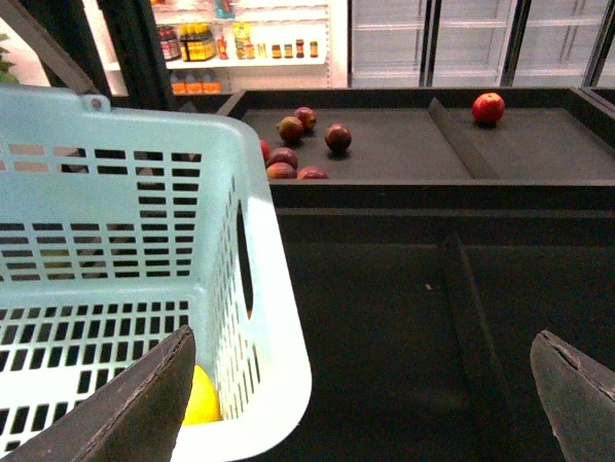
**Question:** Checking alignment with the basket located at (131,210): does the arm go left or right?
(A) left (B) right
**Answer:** A

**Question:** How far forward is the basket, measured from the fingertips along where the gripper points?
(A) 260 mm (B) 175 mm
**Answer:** A

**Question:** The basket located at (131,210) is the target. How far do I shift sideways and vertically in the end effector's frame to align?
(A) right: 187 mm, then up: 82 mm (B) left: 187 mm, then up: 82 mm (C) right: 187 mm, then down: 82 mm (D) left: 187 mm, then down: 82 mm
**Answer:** D

